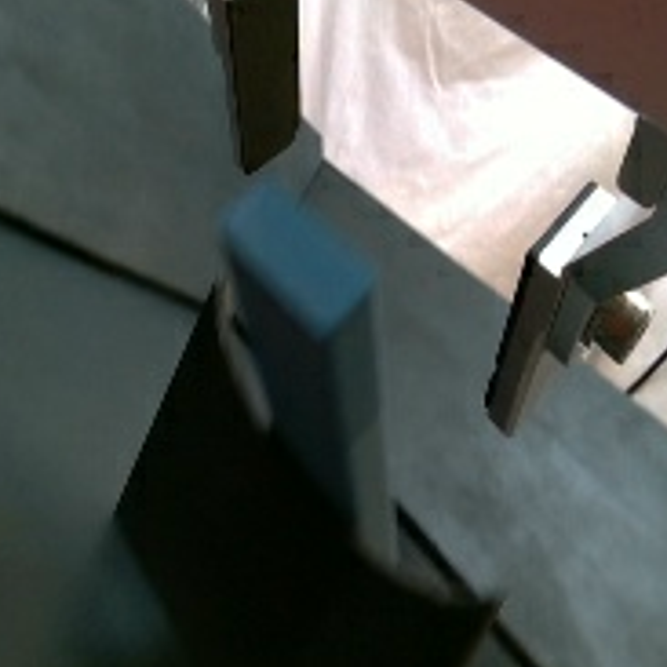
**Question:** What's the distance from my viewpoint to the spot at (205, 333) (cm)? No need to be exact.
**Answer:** 19

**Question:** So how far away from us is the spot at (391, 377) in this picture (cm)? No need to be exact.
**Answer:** 46

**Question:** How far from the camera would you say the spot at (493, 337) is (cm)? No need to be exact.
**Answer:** 48

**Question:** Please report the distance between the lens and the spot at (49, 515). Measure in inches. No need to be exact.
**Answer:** 7

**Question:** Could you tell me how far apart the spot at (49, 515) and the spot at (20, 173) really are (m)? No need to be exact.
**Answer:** 0.23

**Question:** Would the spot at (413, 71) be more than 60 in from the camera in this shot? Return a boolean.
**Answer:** false

